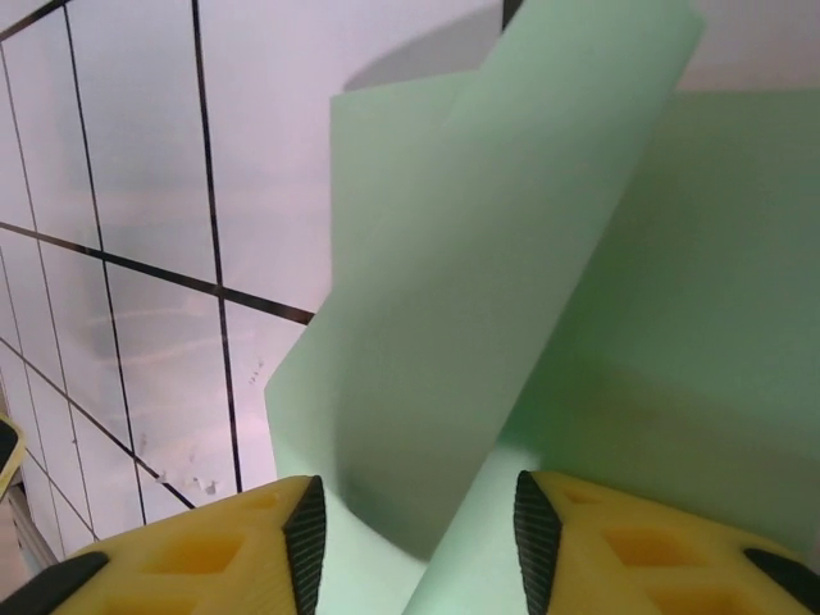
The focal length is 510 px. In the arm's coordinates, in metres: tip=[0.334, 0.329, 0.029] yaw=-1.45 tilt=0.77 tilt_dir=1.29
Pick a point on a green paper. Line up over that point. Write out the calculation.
Green paper: at (673, 390)
Spot straight below the gripper: (420, 499)
Error right in the picture: about 0.036 m
Error up in the picture: about 0.025 m
Picture right, in the arm's axes = (cos(yaw), sin(yaw)) = (cos(-1.45), sin(-1.45)) = (0.121, -0.993)
Picture up, in the arm's axes = (-sin(yaw), cos(yaw)) = (0.993, 0.121)
Move = error right * picture right + error up * picture up = 0.036 * (0.121, -0.993) + 0.025 * (0.993, 0.121) = (0.029, -0.033) m
New position = tip + move = (0.334, 0.329) + (0.029, -0.033) = (0.363, 0.296) m
Length of the move = sqrt(0.029^2 + (-0.033)^2) = 0.044 m
Lined up already (within 0.02 m)? 0.044 >= 0.02, so no
